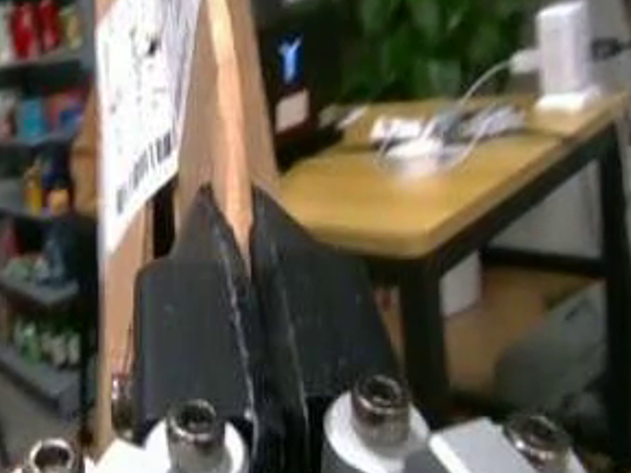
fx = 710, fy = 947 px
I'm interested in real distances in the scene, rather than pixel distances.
The distance from the spot at pixel (20, 358) to the spot at pixel (75, 79) is 100 cm.
Seen from the camera, the spot at pixel (483, 323) lies at a depth of 274 cm.
As the crow flies, the spot at pixel (14, 101) to the spot at pixel (77, 44) is 43 cm.
The depth of the spot at pixel (20, 358) is 299 cm.
The spot at pixel (77, 44) appears at a camera distance of 262 cm.
The distance of the spot at pixel (55, 14) from the spot at pixel (483, 323) is about 182 cm.
